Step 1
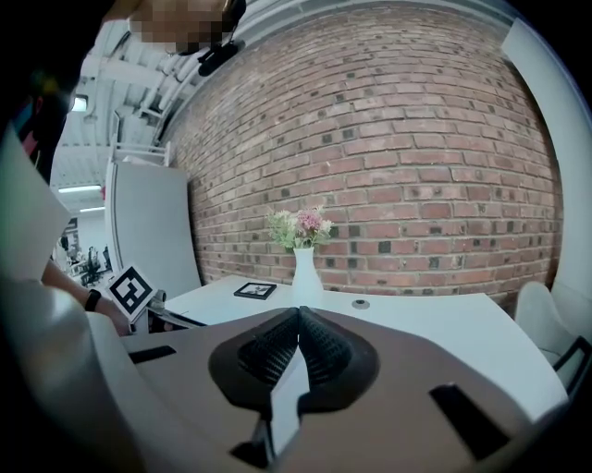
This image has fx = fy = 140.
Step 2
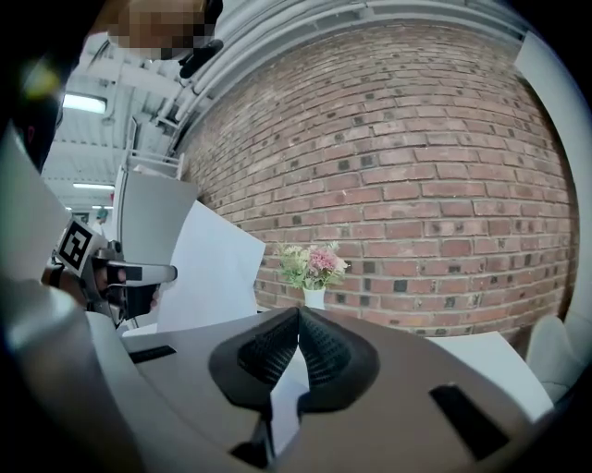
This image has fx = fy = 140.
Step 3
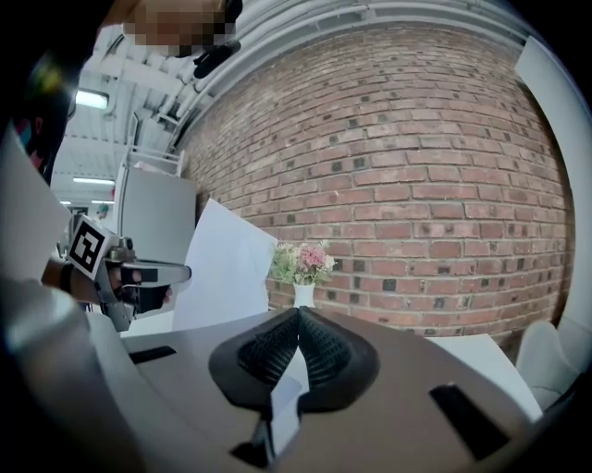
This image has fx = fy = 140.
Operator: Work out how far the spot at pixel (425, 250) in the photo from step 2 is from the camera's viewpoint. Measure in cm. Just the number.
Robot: 34.4
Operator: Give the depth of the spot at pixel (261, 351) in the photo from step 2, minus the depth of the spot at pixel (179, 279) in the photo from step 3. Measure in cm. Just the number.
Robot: -11.0
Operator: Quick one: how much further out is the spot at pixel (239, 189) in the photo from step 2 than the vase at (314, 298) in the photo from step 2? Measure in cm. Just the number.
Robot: 39.9
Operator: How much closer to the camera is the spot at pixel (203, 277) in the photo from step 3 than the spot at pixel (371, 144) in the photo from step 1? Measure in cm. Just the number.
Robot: 19.0
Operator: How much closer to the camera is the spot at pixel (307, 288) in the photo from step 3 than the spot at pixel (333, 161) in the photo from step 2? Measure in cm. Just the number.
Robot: 11.7
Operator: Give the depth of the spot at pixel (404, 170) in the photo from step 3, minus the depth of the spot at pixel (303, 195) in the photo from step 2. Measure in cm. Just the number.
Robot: -17.3
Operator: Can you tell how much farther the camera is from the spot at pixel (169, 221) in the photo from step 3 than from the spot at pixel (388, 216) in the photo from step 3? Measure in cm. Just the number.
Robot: 37.0
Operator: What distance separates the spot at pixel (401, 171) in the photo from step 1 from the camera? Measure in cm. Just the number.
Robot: 38.0
